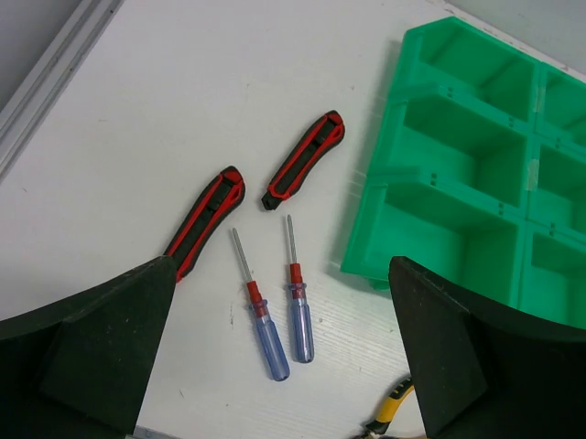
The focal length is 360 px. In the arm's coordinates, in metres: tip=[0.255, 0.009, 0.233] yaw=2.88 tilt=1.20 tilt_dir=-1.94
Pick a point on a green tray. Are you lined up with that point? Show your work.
Green tray: pixel (371, 219)
Going straight down, the gripper lands at: (231, 306)
Gap right in the picture ≈ 0.141 m
Gap up in the picture ≈ 0.091 m
Picture right, in the arm's axes = (cos(yaw), sin(yaw)) = (cos(2.88), sin(2.88)) = (-0.966, 0.259)
Picture up, in the arm's axes = (-sin(yaw), cos(yaw)) = (-0.259, -0.966)
Move = gap right · picture right + gap up · picture up = 0.141 · (-0.966, 0.259) + 0.091 · (-0.259, -0.966) = (-0.160, -0.051) m
New position = tip + move = (0.255, 0.009) + (-0.160, -0.051) = (0.095, -0.042) m
Distance to move = √((-0.160)² + (-0.051)²) = 0.168 m
Lined up (within 0.02 m)? 0.168 ≥ 0.02, so no
